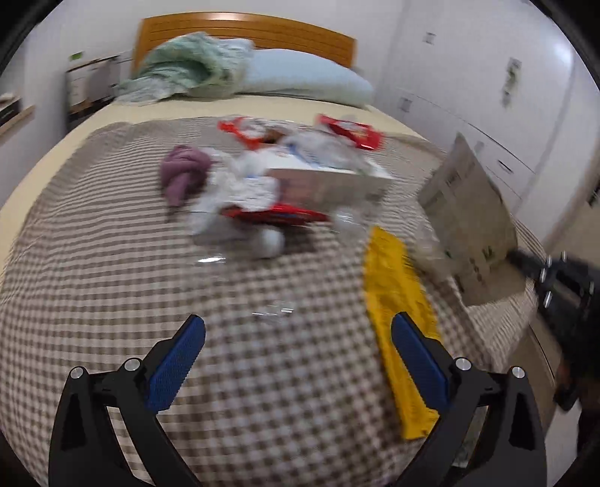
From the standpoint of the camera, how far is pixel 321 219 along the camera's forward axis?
259mm

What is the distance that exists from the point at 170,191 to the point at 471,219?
339 millimetres

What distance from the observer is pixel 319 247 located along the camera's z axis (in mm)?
257

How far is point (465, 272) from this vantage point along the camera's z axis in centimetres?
22.3

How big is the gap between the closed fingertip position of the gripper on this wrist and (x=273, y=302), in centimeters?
6.7

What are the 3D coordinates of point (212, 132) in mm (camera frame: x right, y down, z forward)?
(-193, -277, 456)

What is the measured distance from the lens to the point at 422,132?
1.549 metres

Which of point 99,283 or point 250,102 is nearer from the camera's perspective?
point 99,283

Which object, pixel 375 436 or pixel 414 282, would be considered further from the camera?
pixel 414 282

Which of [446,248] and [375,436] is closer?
[375,436]

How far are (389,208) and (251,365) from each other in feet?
1.114

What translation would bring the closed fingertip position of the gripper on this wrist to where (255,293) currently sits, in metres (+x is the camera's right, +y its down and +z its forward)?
(-0.035, 0.000, 0.067)

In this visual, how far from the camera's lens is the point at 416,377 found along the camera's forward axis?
0.081 metres

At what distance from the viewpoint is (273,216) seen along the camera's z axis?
0.223m

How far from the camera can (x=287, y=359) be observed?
0.162 m

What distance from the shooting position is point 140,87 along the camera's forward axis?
24.30 inches

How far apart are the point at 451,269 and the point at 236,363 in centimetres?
25.8

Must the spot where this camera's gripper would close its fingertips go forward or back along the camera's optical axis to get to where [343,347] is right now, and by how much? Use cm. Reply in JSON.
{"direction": "forward", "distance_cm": 4.7}

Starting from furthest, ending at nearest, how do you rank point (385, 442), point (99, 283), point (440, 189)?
point (440, 189)
point (99, 283)
point (385, 442)

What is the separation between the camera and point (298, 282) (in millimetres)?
217

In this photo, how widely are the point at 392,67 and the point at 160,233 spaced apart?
8.195ft

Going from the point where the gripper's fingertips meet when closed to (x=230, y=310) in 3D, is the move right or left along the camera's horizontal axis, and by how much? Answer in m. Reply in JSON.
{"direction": "left", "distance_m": 0.054}

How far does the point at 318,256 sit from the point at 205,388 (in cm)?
17.0

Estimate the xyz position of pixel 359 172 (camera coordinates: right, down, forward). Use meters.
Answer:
(0.081, -0.105, 0.282)

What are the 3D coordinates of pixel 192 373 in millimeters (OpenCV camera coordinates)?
(-75, 86, 139)

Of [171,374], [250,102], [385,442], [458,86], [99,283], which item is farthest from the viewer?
[458,86]

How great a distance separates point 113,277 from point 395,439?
286 millimetres
